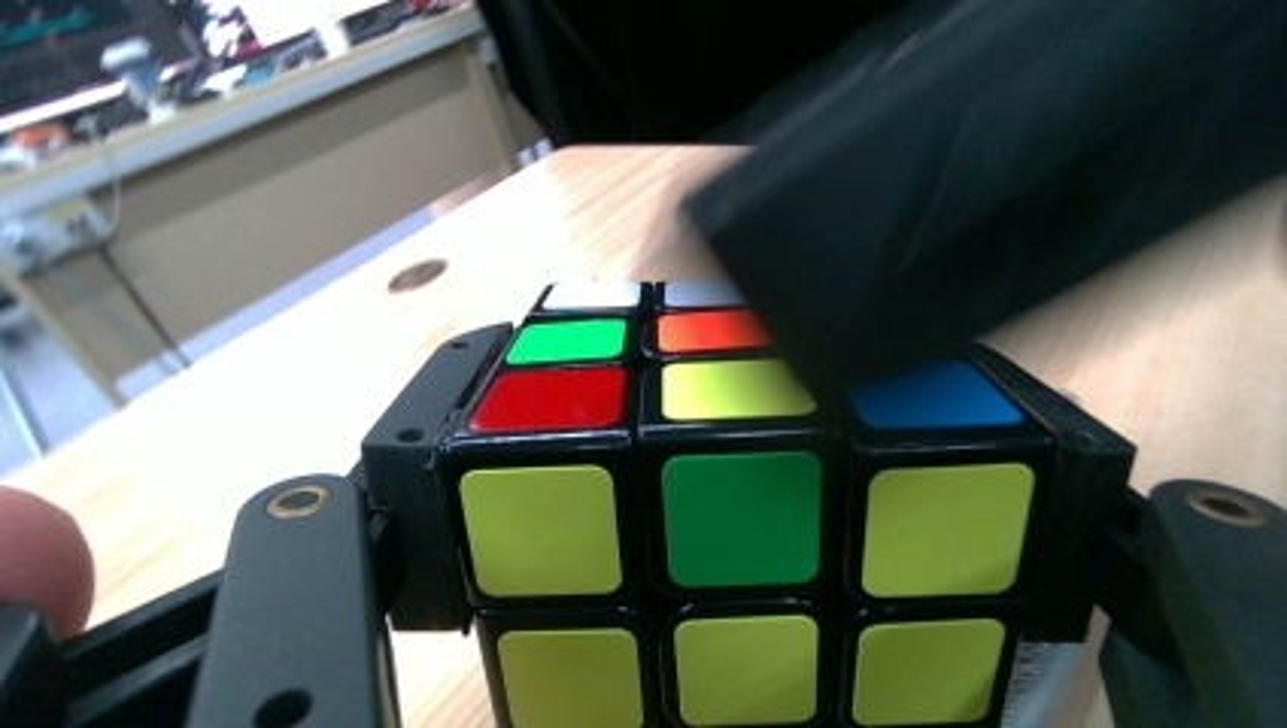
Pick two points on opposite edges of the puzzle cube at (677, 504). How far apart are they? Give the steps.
Physical size ≈ 6.9 cm
Edge pixels: (451, 506), (1088, 501)
Size in the image = √((1088 − 451)² + (506 − 501)²) = 637 px
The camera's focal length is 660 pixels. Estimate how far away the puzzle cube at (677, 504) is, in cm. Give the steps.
Distance from the camera = focal length × physical size / size in the image = 660 × 6.9 / 637 = 7.1 cm
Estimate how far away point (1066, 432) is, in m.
0.070
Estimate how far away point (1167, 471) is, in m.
0.208
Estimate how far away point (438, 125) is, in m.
1.736
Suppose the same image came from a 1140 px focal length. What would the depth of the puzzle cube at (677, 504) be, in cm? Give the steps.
Distance from the camera = focal length × physical size / size in the image = 1140 × 6.9 / 637 = 12.3 cm
